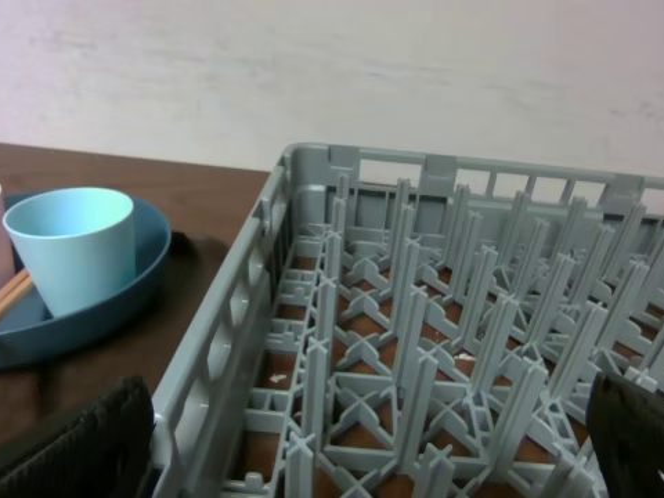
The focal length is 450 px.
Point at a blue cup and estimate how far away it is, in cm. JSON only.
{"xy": [79, 213], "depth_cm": 32.4}
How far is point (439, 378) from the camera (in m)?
0.314
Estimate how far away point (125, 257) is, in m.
0.311
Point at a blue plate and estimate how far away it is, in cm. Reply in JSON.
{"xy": [33, 336], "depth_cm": 26.6}
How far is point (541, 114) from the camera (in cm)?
54.6
